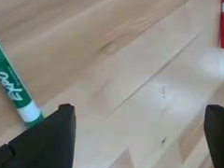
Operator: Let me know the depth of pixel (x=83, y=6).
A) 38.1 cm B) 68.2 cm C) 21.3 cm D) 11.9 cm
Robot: C)
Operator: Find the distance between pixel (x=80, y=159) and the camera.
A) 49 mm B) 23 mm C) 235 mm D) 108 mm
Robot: C)
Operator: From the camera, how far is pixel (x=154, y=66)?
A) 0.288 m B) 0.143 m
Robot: A)
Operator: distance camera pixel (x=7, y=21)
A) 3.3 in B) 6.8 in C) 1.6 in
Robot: B)
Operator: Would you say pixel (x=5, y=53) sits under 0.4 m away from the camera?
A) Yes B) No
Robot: A)
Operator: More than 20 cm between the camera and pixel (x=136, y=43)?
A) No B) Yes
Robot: B)
